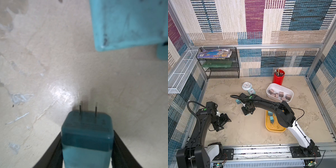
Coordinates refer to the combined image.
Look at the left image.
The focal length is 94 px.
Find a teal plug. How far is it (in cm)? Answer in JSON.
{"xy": [86, 135], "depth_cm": 7.1}
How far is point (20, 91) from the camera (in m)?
0.101
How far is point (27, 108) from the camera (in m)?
0.106
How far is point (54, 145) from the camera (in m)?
0.073
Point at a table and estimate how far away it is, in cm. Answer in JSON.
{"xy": [13, 72], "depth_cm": 9.7}
